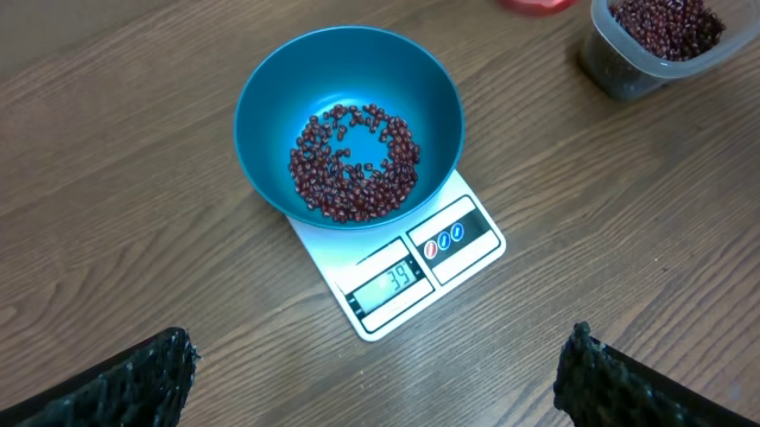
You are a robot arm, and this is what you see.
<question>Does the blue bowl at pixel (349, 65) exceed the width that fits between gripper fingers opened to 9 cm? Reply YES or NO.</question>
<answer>YES</answer>
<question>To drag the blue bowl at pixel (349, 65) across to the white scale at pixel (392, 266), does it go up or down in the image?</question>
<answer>down</answer>
